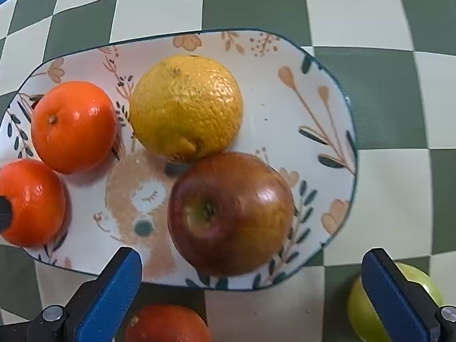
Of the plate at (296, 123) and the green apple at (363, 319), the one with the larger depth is the plate.
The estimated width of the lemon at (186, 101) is 6 centimeters.
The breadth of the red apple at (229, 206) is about 6 centimeters.
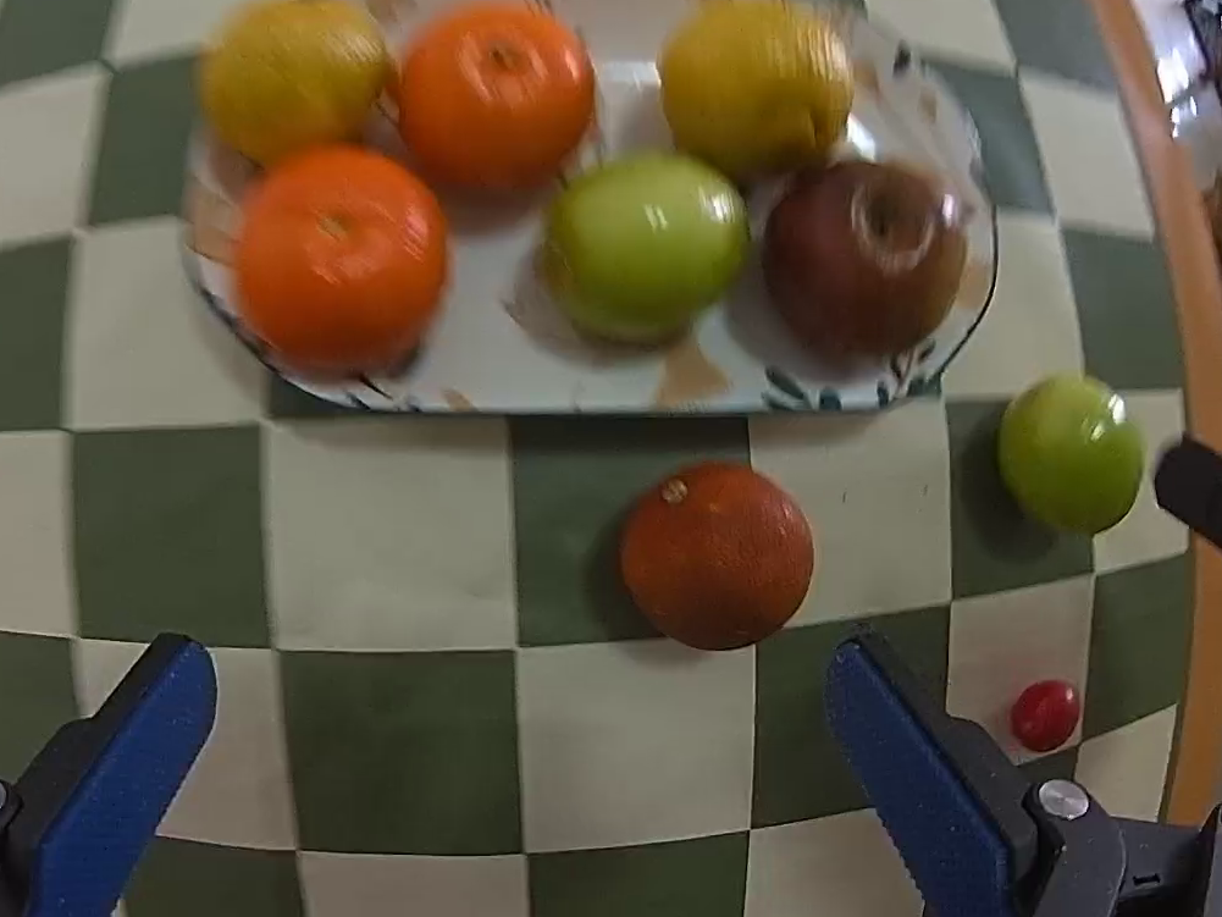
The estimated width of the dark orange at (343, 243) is 6 centimeters.
